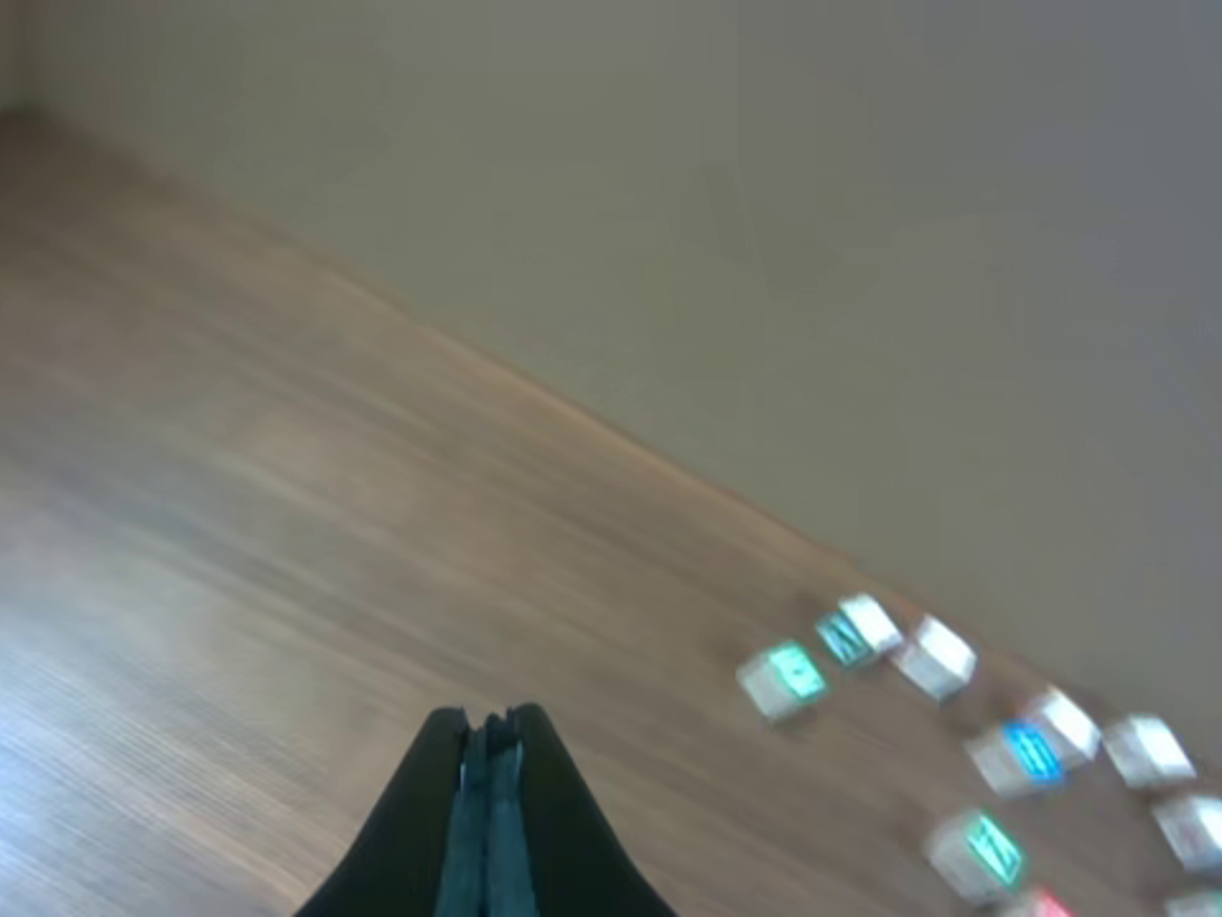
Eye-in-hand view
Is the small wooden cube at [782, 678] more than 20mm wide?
Yes
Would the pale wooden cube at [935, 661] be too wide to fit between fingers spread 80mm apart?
No
